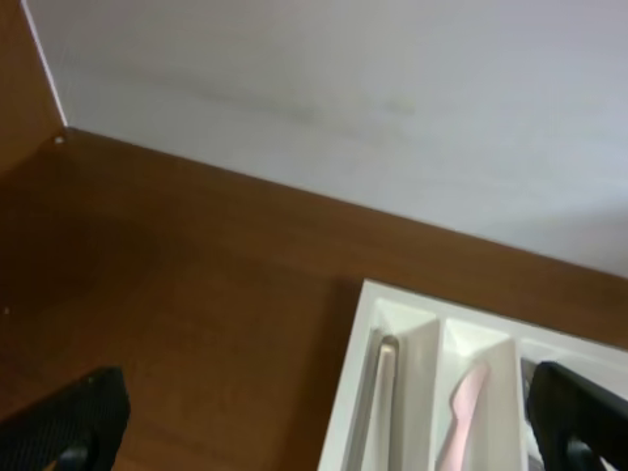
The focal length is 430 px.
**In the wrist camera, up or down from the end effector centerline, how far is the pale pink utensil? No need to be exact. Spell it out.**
Down by twenty-eight centimetres.

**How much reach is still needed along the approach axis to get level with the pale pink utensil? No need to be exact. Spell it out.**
Twenty-six centimetres.

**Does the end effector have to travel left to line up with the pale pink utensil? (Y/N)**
N.

